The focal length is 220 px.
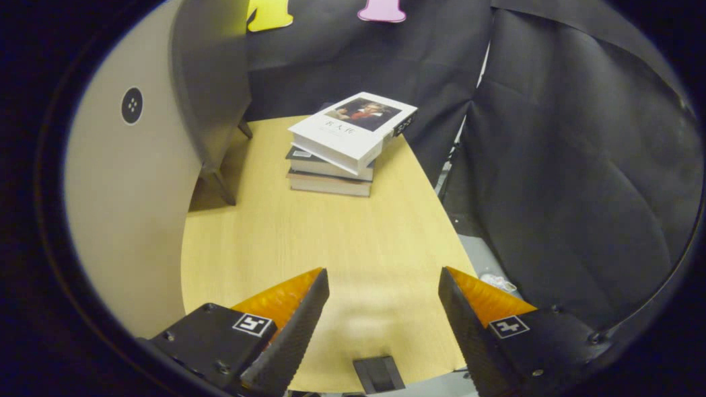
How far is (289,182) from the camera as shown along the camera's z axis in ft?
1.544

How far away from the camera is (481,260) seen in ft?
3.339

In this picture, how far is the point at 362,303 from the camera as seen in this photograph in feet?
1.001

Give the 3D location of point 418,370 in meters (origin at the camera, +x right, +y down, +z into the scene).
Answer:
(0.088, 0.292, 0.222)

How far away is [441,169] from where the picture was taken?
1.080 m

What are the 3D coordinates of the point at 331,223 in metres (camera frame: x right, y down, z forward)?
(-0.040, 0.051, 0.403)

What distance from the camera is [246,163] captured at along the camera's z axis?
0.512m

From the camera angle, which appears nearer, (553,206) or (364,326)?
(364,326)

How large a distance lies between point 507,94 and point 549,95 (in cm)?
18.7

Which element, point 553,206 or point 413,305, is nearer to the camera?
point 413,305

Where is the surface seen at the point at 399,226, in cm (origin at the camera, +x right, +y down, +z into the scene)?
(8.5, 5.8, 39.8)

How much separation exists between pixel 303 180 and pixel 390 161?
21.4cm

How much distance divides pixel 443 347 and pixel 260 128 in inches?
29.78

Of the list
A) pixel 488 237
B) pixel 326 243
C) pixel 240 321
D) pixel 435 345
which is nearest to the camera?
pixel 240 321

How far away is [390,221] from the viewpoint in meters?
0.406

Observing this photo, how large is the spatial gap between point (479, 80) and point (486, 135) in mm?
275

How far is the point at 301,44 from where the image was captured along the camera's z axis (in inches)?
20.33

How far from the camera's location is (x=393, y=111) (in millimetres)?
462

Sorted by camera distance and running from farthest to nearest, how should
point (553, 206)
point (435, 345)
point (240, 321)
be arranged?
1. point (553, 206)
2. point (435, 345)
3. point (240, 321)

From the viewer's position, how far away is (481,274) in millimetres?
970

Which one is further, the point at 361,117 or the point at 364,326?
the point at 361,117

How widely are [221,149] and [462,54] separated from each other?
83.4 centimetres

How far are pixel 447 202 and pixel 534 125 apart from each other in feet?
2.240
